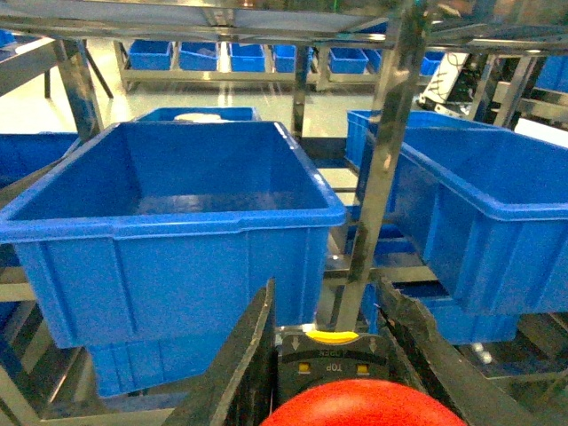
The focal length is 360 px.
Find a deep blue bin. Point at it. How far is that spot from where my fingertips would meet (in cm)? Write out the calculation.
Where the fingertips would meet: at (323, 301), depth: about 10.0 cm
Deep blue bin: at (188, 224), depth: about 35.0 cm
Forward = object depth - fingertip depth = 35.0 - 10.0 = 25.0 cm
Right of the fingertips: about -11.0 cm
Down from the fingertips: about -1.9 cm
Total distance = sqrt(forward^2 + right^2 + down^2) = sqrt(25.0^2 + (-11.0)^2 + (-1.9)^2) = 27.4 cm
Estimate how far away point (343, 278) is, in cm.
60.7
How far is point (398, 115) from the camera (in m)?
0.453
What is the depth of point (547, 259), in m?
0.448
